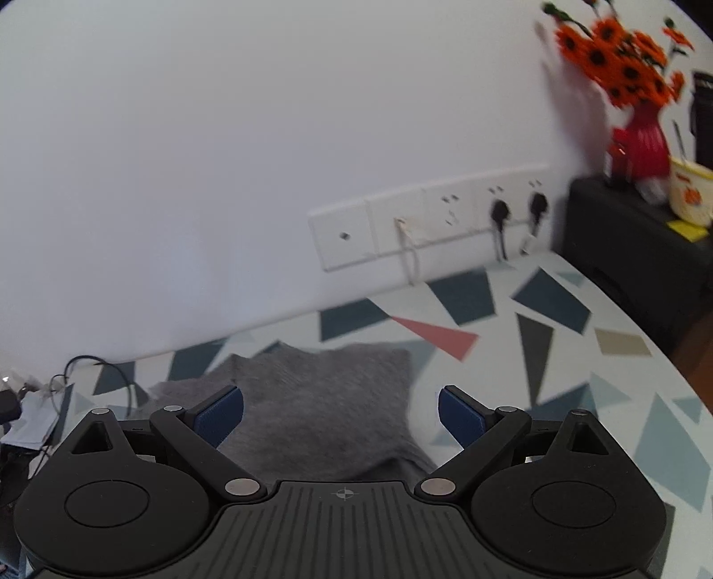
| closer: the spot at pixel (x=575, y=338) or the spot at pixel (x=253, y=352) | the spot at pixel (x=575, y=338) |
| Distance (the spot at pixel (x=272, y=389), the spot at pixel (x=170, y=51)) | 0.485 metres |
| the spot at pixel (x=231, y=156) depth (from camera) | 0.404 metres |
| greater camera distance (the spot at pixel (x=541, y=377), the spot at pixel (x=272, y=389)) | the spot at pixel (x=272, y=389) |
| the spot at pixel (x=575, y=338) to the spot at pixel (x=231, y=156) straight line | 0.527 metres |
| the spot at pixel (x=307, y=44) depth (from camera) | 0.330 metres |
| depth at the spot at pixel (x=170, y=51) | 0.298 metres |
